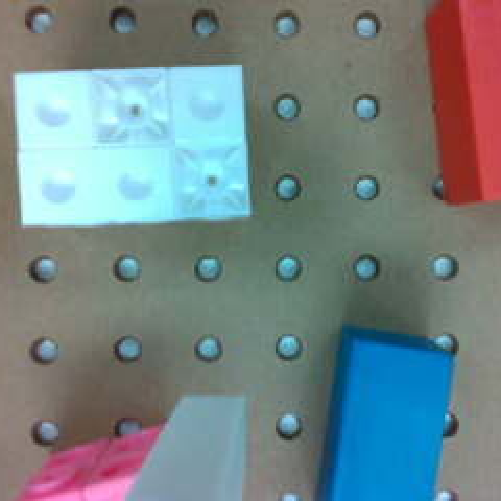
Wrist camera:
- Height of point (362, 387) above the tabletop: 30 millimeters
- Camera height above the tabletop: 203 millimeters
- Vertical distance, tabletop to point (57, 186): 38 millimeters
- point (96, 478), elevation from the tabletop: 35 millimeters
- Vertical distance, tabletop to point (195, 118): 37 millimeters
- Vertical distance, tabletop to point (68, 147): 38 millimeters
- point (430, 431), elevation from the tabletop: 30 millimeters
